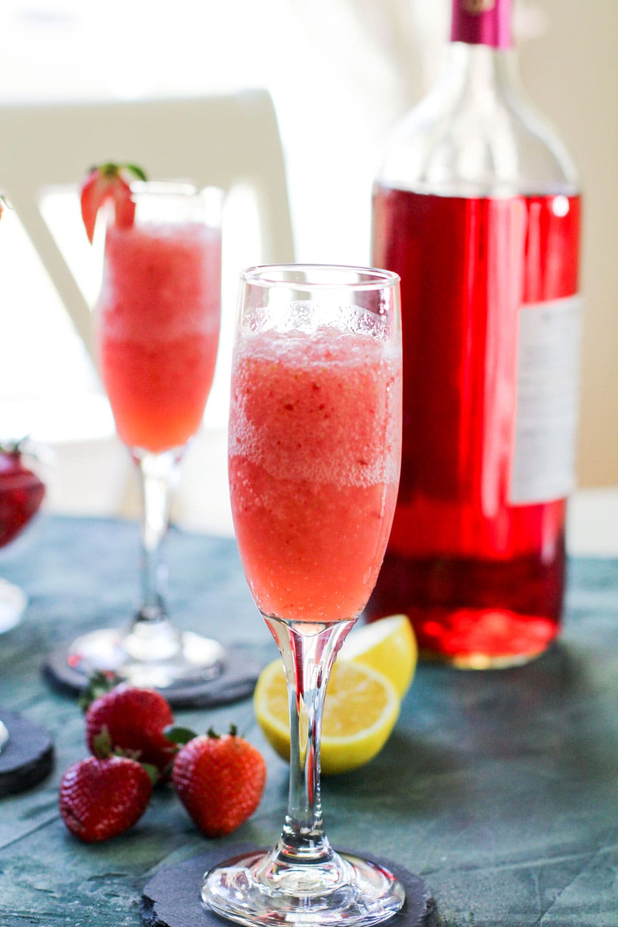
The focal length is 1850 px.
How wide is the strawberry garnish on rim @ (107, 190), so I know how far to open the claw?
2.4 centimeters
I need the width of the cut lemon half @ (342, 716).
5.4 centimeters
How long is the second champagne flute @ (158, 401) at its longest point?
21.2 centimeters
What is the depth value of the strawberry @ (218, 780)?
64.3 centimeters
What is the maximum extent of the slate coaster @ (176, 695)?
8.8 centimeters
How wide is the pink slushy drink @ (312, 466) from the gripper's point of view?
5.5 centimeters
